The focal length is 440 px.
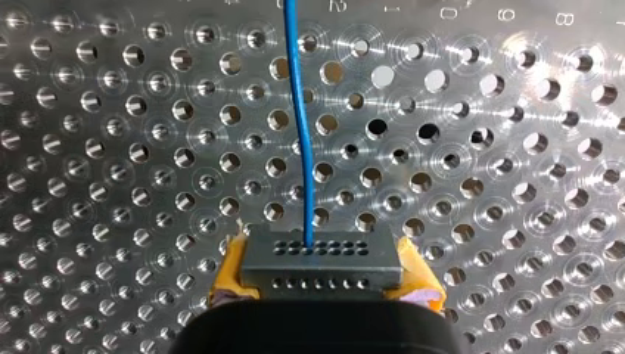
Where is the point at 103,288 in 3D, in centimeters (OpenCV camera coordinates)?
(-10.2, 4.8, 21.5)

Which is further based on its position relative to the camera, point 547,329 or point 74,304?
point 74,304

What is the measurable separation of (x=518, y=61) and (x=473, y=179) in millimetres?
46

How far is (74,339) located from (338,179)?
0.528 ft

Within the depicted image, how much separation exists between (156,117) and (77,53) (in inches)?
1.58

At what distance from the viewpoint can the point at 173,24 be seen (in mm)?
173

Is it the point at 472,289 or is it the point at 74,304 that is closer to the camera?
the point at 472,289

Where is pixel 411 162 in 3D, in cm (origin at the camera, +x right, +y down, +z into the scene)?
(3.9, -1.1, 17.9)

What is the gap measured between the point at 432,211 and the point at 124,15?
146mm

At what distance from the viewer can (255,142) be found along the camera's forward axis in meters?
0.19

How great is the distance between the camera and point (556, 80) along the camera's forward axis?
0.16 meters

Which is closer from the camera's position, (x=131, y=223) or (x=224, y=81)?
(x=224, y=81)

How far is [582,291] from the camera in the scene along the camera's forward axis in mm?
187

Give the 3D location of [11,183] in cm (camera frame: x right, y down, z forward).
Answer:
(-13.9, -0.3, 20.4)

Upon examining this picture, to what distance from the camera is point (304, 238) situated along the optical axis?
12.0cm

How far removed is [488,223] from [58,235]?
0.636ft

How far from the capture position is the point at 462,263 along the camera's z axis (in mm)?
189

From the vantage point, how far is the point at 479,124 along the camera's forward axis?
17.1cm

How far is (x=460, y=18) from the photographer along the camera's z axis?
0.526ft

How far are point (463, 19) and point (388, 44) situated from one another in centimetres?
2.8

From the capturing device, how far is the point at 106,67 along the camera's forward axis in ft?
0.60
